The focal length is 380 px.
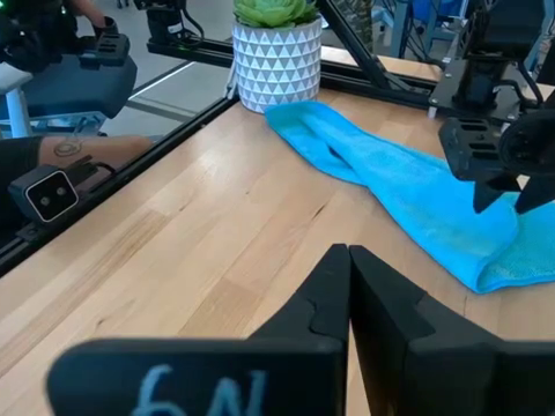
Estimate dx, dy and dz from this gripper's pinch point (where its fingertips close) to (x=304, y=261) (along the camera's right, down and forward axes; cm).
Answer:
(0.8, 3.4, 25.7)

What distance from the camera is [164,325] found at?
0.320 metres

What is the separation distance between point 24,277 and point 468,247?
42.5 cm

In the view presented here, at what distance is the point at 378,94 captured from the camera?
62.1 cm

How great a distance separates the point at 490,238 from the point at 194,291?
0.297 meters

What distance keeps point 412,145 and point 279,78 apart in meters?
0.222

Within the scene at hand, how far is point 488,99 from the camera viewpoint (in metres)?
0.538

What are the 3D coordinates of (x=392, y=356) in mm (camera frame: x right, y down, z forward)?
(20, 26, 64)

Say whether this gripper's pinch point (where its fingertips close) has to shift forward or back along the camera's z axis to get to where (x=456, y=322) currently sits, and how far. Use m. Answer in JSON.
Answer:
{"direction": "back", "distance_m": 0.046}

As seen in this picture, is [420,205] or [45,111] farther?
[45,111]

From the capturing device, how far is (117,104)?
5.216 ft

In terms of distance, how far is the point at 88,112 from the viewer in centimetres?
154.1

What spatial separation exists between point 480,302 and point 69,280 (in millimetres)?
375

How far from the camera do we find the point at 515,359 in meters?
0.033

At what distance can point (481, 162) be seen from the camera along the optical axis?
27.4 cm

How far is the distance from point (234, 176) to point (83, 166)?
173mm

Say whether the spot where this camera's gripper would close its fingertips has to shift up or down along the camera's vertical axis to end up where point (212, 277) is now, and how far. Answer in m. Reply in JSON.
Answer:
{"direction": "down", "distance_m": 0.047}

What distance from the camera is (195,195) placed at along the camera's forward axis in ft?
1.471

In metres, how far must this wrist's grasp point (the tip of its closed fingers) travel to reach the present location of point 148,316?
0.265

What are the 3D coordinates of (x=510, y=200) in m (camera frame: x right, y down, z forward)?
(0.256, -0.008, 0.392)

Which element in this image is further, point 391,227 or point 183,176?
point 183,176

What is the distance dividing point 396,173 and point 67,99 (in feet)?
4.706

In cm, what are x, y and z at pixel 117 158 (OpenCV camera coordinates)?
(-20.9, -6.4, 50.8)

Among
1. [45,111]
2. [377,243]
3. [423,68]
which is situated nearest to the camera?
[377,243]

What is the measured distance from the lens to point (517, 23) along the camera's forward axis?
17.52 inches

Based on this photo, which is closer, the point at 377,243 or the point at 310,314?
the point at 310,314

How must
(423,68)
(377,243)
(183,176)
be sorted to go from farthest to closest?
(423,68)
(183,176)
(377,243)
